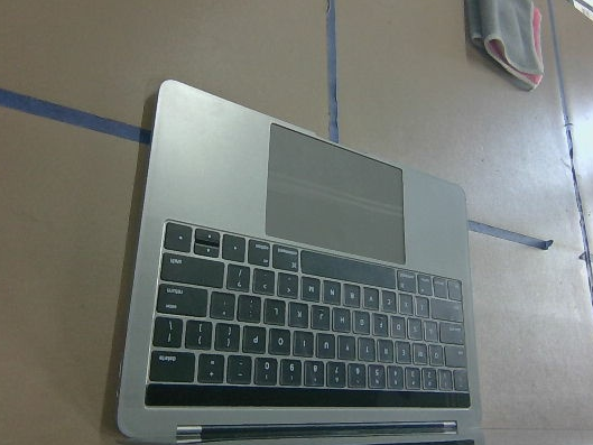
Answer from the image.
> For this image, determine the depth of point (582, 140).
70.4cm.
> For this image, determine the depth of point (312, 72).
42.7cm.
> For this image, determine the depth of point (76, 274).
28.3cm.
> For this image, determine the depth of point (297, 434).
33.3cm.
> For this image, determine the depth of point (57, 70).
30.2cm.
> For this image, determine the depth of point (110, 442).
27.4cm.
